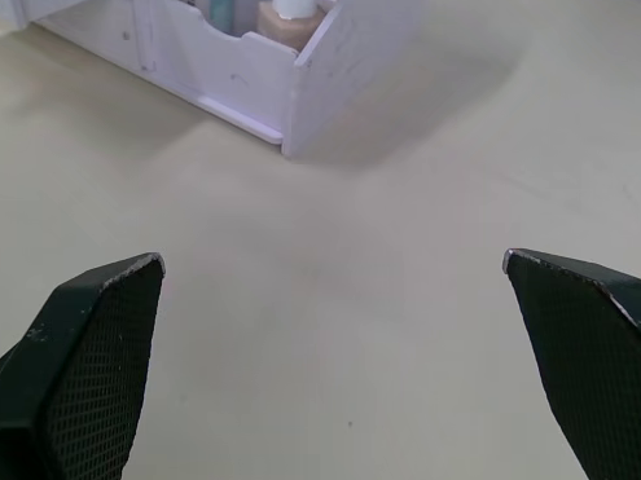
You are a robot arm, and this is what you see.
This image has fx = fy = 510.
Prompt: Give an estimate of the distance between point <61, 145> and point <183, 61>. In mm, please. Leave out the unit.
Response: 88

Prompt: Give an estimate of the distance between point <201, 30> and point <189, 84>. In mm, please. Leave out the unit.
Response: 44

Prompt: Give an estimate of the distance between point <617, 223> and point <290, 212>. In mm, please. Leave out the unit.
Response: 195

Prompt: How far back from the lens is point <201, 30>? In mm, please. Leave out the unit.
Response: 279

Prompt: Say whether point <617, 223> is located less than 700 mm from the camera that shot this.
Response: Yes

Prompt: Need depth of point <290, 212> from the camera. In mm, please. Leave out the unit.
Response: 279

